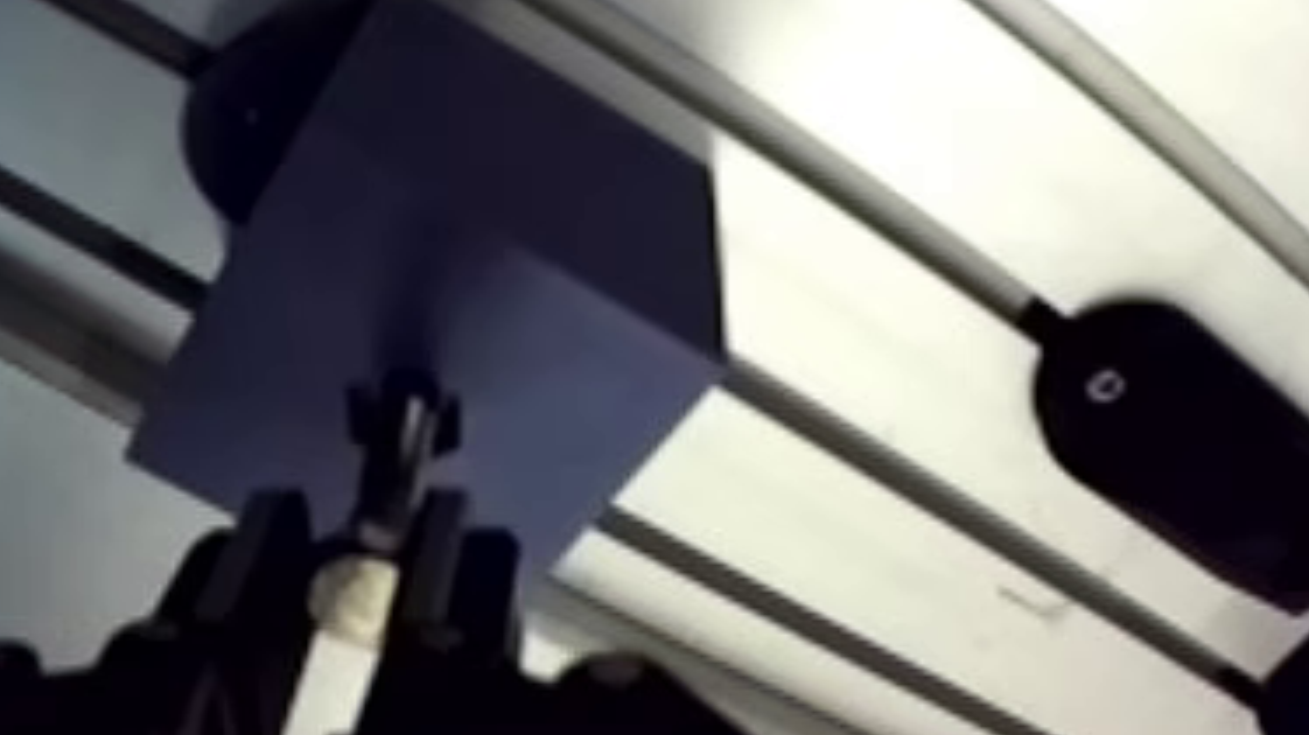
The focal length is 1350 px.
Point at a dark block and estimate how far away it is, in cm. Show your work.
Position in the image: (474, 243)
Opposite edges: (240, 231), (722, 336)
Size in the image = sqrt((722 - 240)^2 + (336 - 231)^2) = 493 px
True size ≈ 7.6 cm
Distance from the camera = focal length * true size / size in the image = 1350 * 7.6 / 493 = 20.8 cm
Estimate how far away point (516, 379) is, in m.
0.209
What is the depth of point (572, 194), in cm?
21.8
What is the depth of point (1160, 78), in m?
0.245
